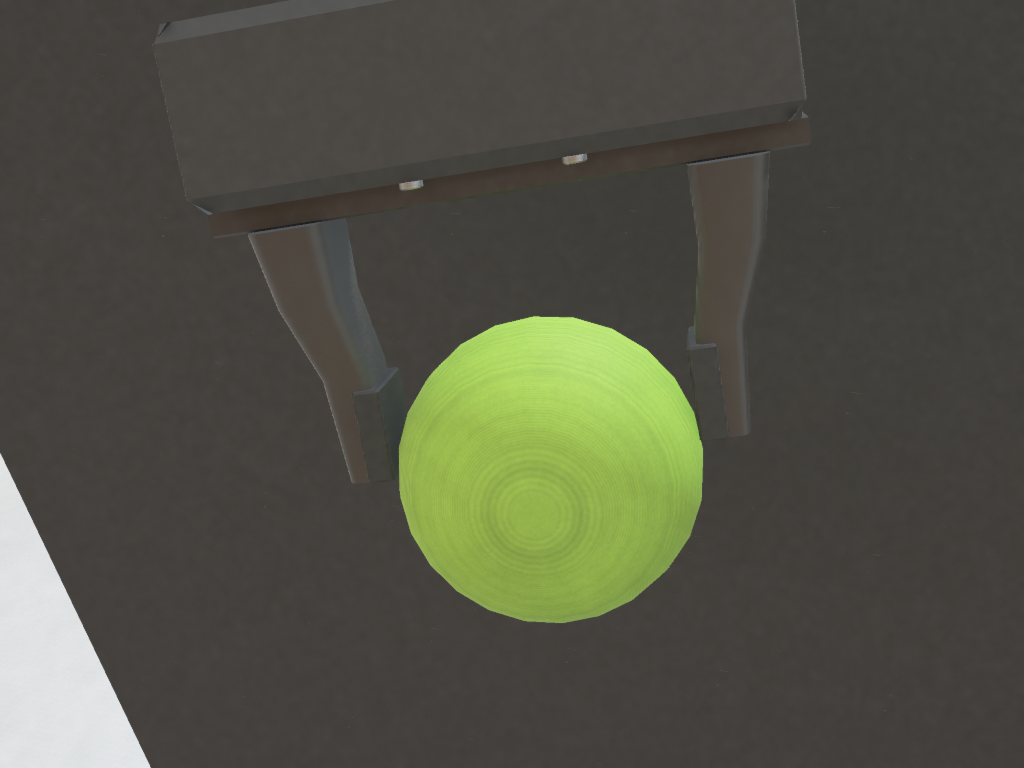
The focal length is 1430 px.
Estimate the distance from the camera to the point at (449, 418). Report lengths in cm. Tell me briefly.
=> The depth is 29.1 cm.
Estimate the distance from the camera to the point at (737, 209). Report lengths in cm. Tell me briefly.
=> The depth is 28.7 cm.
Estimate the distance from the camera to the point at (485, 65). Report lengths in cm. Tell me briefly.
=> The depth is 27.9 cm.
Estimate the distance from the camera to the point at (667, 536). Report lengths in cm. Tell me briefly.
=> The depth is 29.4 cm.
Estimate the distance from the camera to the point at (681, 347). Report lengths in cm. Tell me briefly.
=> The depth is 45.5 cm.
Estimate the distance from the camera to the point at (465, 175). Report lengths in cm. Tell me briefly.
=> The depth is 29.7 cm.
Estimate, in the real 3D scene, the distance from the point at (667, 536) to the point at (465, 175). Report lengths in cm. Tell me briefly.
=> The distance is about 8.6 cm.
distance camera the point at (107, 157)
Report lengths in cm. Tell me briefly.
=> I'd estimate 52.1 cm.
